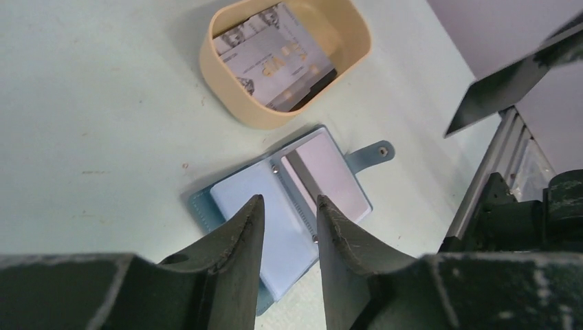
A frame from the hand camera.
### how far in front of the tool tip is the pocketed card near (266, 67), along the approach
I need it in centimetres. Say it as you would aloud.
Fifteen centimetres

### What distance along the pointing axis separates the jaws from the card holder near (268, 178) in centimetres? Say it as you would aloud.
Seven centimetres

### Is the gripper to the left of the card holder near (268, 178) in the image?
No

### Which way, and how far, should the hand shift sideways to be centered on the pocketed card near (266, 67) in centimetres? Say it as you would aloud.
Left by two centimetres

